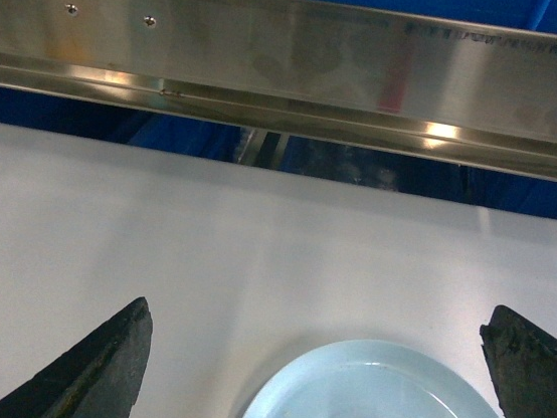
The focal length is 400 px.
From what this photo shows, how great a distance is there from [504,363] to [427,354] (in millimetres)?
222

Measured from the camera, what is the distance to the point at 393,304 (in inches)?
12.52

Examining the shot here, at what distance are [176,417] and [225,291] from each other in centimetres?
9.7

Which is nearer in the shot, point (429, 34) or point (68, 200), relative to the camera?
point (429, 34)

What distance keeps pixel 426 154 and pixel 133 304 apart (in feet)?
0.893

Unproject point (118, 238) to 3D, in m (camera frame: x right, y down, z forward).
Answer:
(-0.140, 0.026, 0.349)

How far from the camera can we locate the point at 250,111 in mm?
322

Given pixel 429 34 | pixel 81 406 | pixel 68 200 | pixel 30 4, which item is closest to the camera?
pixel 81 406

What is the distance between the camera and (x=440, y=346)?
29.6cm

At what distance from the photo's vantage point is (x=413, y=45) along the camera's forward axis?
256mm

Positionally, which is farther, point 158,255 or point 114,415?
point 158,255

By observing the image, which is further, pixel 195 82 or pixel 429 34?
pixel 195 82

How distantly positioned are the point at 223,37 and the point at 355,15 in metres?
0.089

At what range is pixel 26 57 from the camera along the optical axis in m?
0.323

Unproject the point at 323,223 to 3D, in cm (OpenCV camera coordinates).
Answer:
(4.1, 1.3, 36.8)

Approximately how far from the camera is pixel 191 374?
10.92 inches

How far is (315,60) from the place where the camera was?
0.904 ft

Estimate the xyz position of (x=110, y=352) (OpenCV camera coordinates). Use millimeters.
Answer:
(-33, 28, 77)

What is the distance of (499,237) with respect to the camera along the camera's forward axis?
1.205 ft

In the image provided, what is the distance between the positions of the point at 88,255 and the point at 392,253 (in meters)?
0.260

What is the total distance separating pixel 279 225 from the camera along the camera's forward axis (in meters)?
0.364

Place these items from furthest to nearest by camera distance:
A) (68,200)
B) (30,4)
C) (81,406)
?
(68,200) > (30,4) > (81,406)

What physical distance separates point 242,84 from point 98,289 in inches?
7.74
